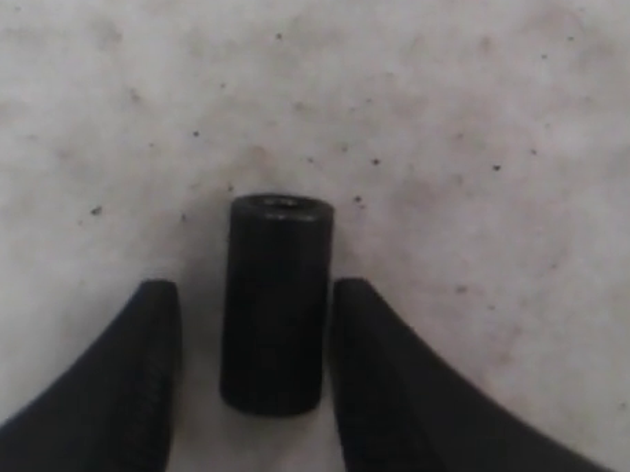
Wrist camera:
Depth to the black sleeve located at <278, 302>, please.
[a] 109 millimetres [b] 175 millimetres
a

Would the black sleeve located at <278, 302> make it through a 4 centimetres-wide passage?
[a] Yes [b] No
a

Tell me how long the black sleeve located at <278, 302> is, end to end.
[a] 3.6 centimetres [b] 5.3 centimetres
a

